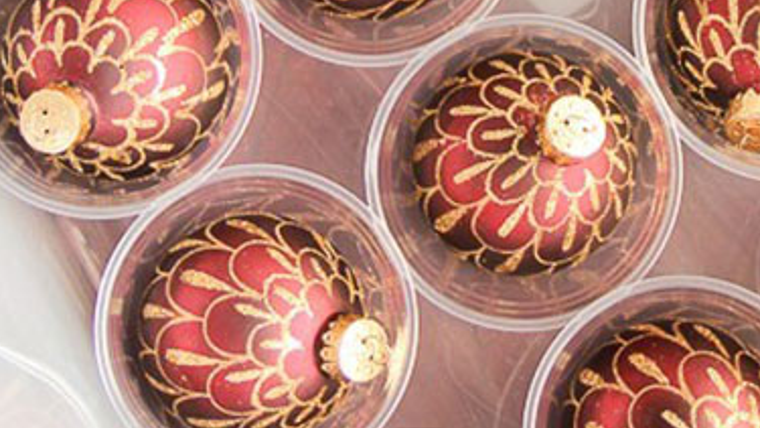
Input: What's the range from the camera to the red ornament with gold pattern seen at column 254, row 333? (Unit: cm) Number only.
Output: 73.3
